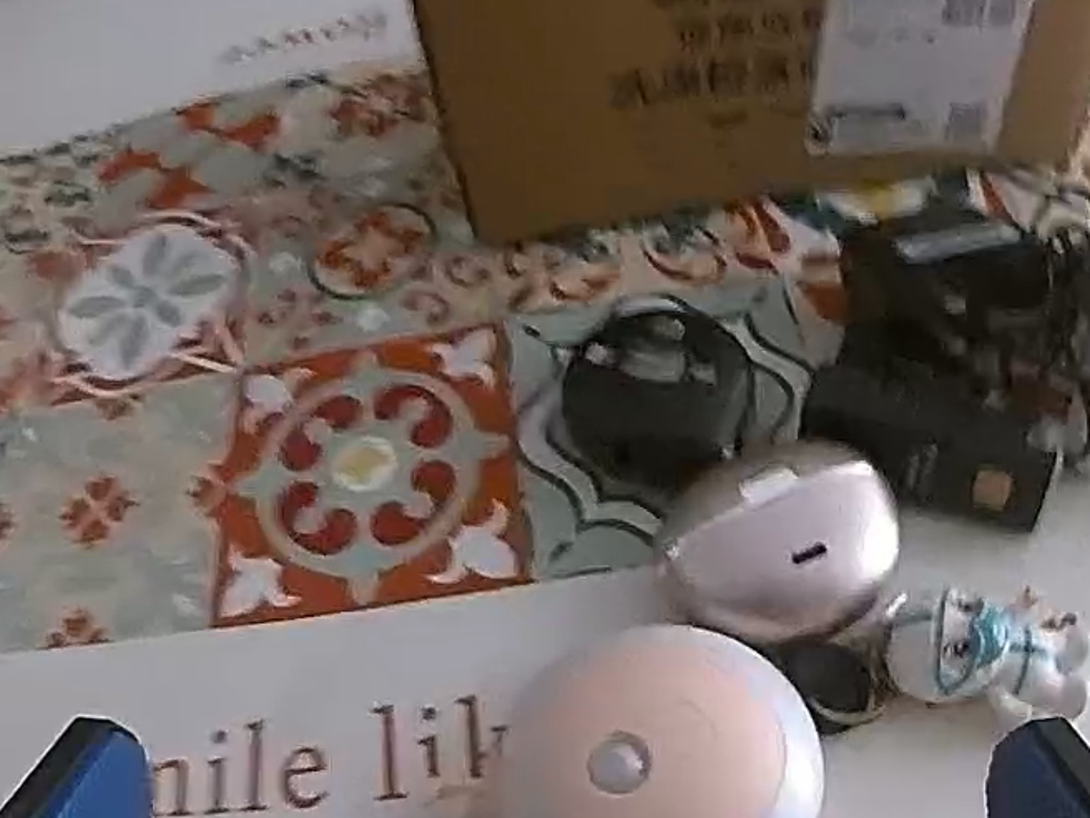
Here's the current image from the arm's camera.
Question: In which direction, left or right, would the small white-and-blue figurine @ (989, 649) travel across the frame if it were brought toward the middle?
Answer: left

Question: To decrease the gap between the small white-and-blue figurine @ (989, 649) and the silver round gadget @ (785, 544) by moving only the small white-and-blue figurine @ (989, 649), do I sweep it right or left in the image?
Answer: left

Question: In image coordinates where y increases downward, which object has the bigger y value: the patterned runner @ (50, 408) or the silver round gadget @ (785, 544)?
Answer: the silver round gadget

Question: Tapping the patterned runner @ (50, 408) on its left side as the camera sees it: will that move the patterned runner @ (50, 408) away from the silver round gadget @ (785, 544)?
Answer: no

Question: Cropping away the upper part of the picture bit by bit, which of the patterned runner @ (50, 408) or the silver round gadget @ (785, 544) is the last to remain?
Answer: the silver round gadget

